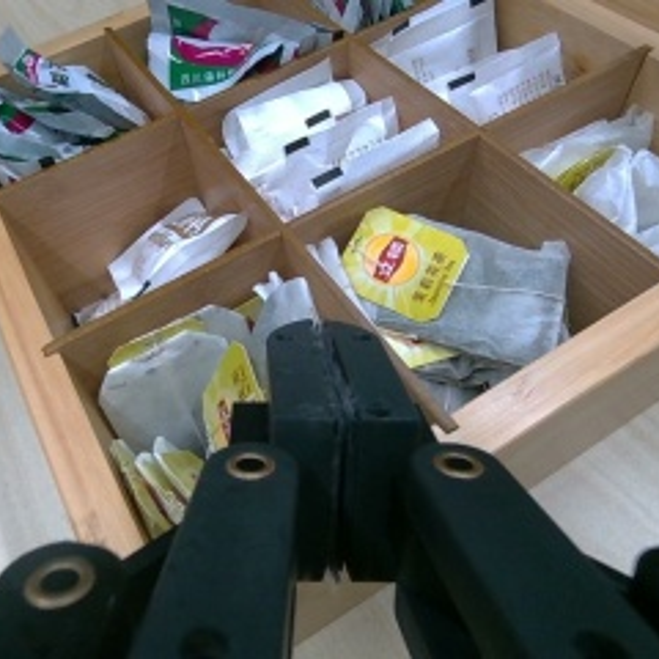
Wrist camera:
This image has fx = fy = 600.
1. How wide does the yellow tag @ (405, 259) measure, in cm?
about 3.1 cm
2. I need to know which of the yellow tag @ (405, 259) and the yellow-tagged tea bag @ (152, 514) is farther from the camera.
the yellow tag
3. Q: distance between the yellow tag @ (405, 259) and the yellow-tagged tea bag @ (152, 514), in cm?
about 9.7 cm
